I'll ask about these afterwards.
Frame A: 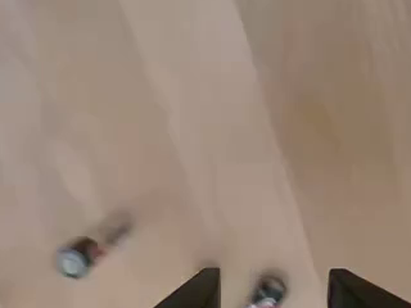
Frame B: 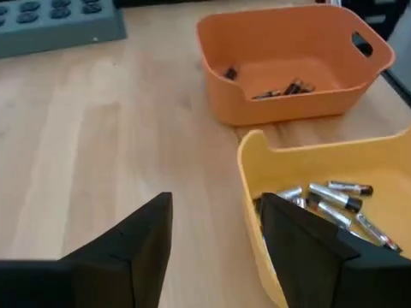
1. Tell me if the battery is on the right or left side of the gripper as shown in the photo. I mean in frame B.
right
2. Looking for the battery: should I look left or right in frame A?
right
